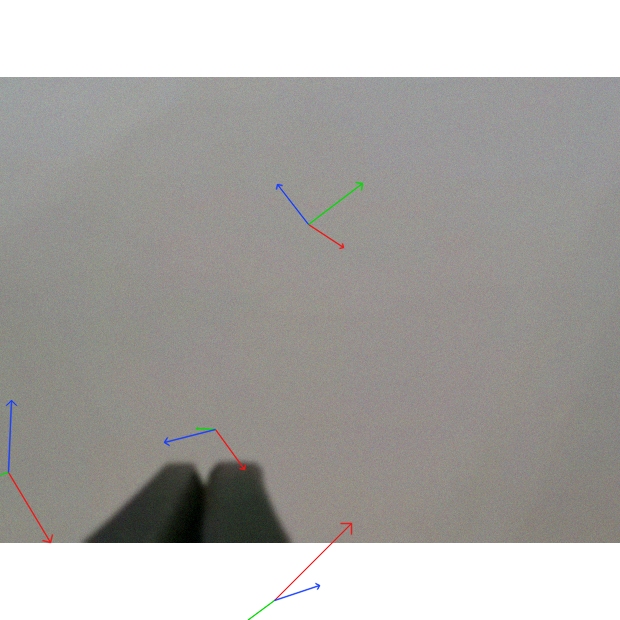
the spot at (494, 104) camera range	0.39 meters.
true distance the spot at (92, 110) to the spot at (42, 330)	0.10 meters.
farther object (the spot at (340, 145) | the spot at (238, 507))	The spot at (340, 145).
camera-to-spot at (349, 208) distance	0.40 meters.
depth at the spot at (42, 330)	0.39 meters.
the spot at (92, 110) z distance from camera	0.35 meters.
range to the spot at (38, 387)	0.40 meters.
